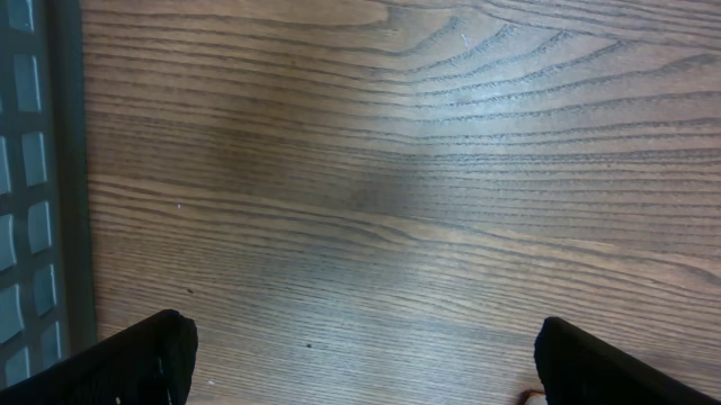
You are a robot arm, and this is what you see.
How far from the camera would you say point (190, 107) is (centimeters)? 22
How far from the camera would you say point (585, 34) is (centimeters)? 20
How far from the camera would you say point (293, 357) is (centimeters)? 26
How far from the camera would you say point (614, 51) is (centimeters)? 21
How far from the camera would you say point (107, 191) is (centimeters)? 24
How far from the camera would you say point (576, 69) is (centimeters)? 21
